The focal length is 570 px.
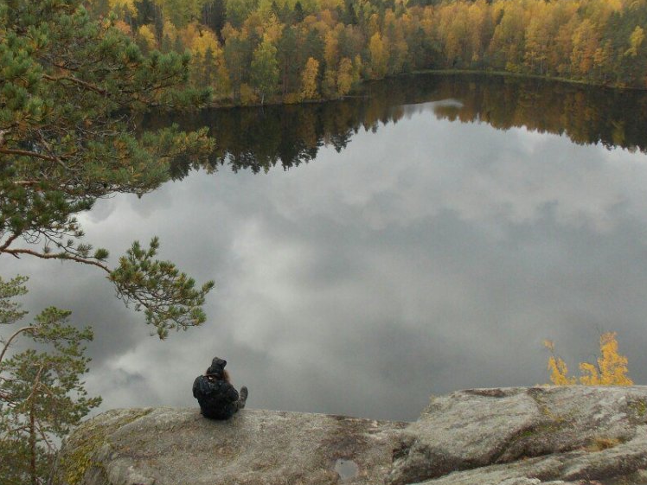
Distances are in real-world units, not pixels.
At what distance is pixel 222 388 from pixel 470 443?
6.27 metres

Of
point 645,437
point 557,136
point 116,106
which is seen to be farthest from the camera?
point 557,136

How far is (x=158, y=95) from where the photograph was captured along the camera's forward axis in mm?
8726

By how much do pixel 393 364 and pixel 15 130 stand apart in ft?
77.1

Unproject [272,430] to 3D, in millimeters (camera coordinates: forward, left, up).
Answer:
(12970, 1208, -4330)

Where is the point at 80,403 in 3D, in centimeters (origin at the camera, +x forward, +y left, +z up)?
(1719, 761, -504)

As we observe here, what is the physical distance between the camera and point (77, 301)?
105 feet

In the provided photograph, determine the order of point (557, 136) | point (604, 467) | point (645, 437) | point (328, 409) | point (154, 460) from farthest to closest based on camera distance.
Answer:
point (557, 136), point (328, 409), point (154, 460), point (645, 437), point (604, 467)

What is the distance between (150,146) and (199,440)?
23.1ft

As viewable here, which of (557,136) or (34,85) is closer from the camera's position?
(34,85)

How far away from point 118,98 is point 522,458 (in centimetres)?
771

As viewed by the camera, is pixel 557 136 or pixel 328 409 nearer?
pixel 328 409

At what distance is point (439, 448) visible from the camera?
857 centimetres

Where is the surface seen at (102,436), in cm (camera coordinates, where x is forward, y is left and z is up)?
(1321, 532, -465)

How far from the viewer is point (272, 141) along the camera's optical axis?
6888 cm

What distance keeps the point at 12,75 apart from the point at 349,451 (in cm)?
972

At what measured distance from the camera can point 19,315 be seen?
17341 millimetres

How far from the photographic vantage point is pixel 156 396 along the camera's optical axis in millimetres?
25447

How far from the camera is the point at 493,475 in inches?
267

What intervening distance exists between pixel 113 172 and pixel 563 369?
26240 millimetres

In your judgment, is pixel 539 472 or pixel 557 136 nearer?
pixel 539 472

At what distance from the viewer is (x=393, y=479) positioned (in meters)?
8.84

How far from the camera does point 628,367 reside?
28.8m
